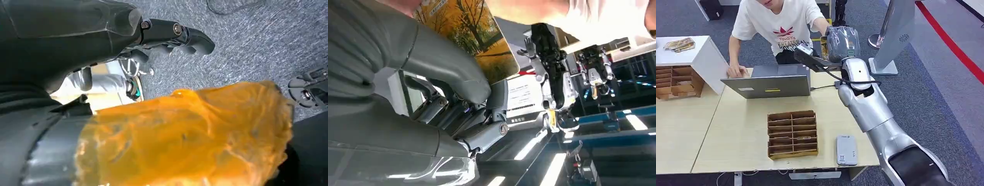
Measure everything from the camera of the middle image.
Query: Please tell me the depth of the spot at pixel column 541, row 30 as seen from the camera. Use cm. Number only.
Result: 183.3
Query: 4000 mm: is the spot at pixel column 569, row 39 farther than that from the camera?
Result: No
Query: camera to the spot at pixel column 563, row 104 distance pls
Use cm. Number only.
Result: 172.5
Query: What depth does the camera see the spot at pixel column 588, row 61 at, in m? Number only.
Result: 3.667
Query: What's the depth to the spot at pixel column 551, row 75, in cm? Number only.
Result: 175.4
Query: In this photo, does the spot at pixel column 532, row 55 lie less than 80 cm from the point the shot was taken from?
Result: No
